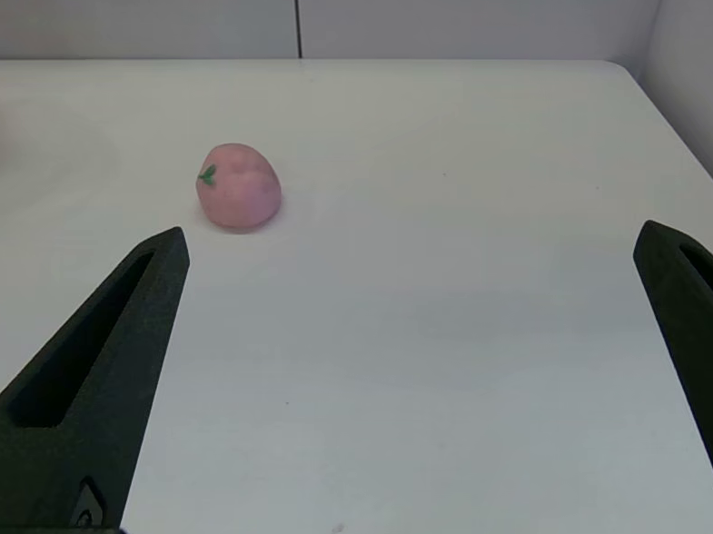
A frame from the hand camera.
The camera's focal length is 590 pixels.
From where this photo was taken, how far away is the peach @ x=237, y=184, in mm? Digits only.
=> 406
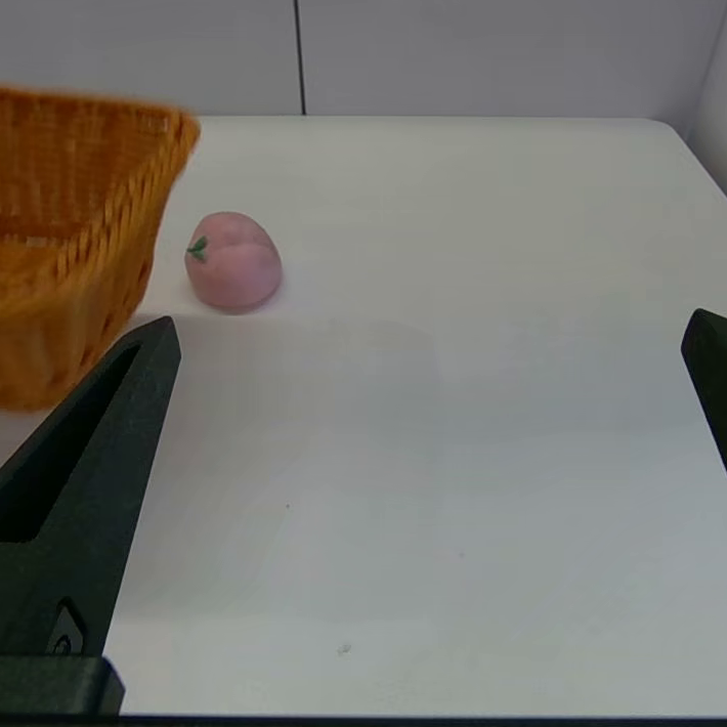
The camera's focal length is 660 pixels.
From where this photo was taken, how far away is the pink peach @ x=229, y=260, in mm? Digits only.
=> 403
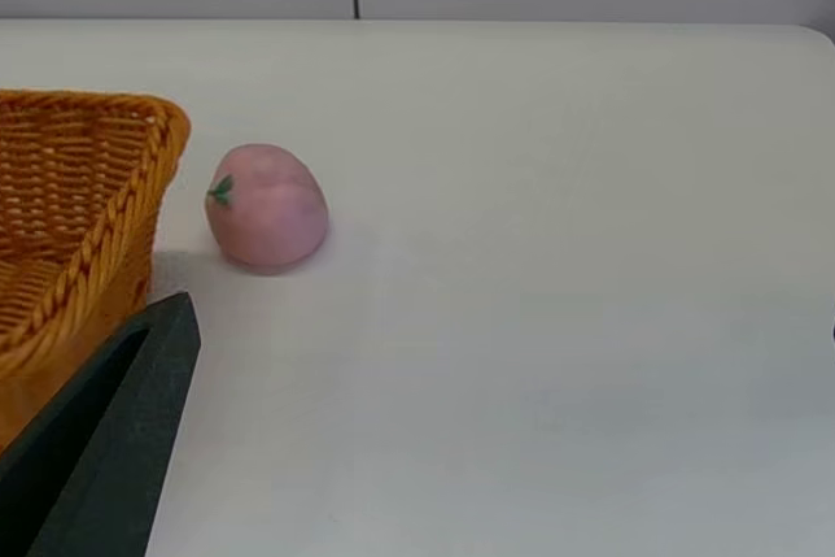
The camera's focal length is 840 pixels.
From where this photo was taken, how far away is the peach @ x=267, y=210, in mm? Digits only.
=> 402
